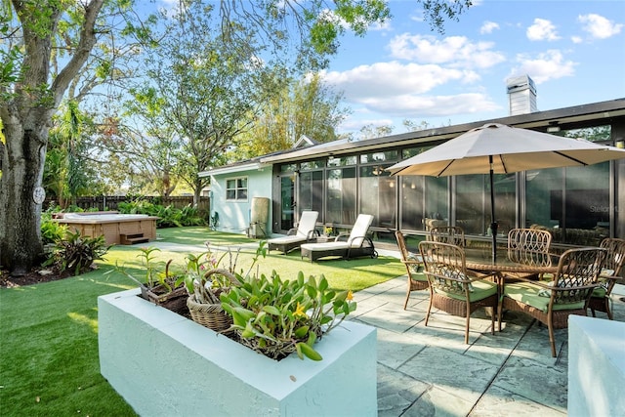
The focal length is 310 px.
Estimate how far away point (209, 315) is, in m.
1.733
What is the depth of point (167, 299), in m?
2.209
